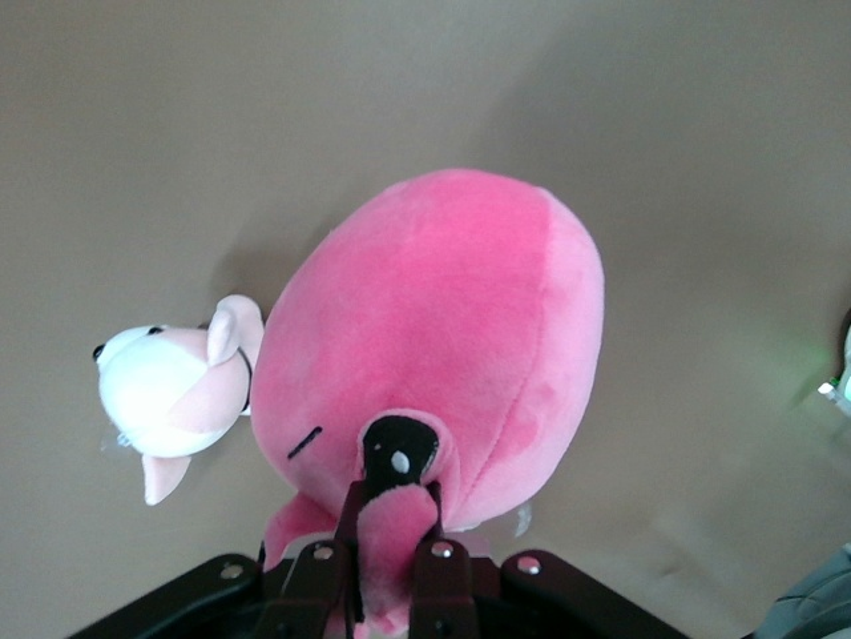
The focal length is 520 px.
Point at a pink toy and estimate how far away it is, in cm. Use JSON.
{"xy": [430, 352], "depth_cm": 16.9}
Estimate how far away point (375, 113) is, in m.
0.474
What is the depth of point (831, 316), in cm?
55.4
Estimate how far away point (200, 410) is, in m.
0.388
